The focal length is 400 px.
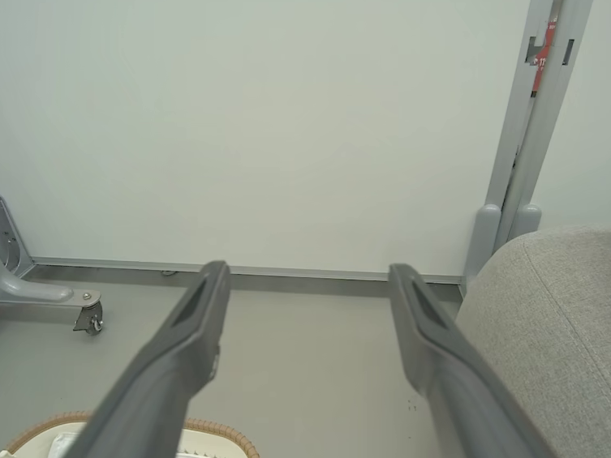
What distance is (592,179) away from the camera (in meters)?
0.71

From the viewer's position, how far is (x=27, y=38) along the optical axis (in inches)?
27.37

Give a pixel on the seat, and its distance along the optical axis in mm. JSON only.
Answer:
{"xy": [587, 373], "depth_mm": 292}

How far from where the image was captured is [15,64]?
719 millimetres

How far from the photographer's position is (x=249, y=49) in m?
0.67

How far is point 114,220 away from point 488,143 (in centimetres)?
75.3

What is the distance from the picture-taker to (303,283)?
0.95 metres

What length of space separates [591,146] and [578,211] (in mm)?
122

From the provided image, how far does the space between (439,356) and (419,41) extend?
2.163 feet

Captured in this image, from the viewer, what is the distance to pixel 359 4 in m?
0.62

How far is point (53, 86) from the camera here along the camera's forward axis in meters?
0.73

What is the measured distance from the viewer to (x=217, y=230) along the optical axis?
2.748 feet

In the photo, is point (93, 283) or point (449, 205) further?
point (93, 283)

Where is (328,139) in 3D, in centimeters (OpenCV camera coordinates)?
(4.0, -15.7, 72.4)

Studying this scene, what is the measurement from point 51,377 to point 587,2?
1.08 meters

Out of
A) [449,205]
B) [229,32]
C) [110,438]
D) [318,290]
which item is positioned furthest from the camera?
[318,290]

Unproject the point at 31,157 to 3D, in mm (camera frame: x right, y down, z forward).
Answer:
(-561, -147, 806)

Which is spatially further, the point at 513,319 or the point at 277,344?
the point at 277,344
